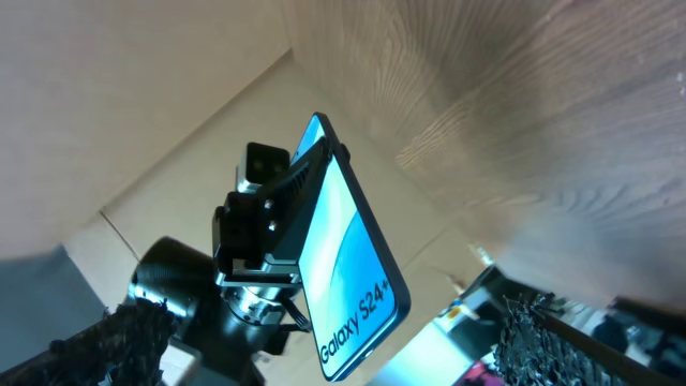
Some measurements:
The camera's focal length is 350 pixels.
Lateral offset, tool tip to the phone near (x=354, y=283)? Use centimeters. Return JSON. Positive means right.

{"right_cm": 0.6}

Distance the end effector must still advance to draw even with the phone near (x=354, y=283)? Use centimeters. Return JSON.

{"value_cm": 5.5}

